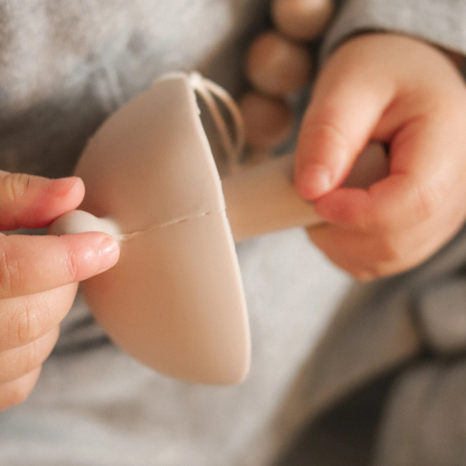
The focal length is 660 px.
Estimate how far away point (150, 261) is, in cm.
12.4
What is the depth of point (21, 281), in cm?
11.5
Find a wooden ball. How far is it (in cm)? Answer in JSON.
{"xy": [277, 65], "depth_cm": 17.9}
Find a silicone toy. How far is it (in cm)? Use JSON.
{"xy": [181, 229], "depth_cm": 12.0}
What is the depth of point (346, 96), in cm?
14.8
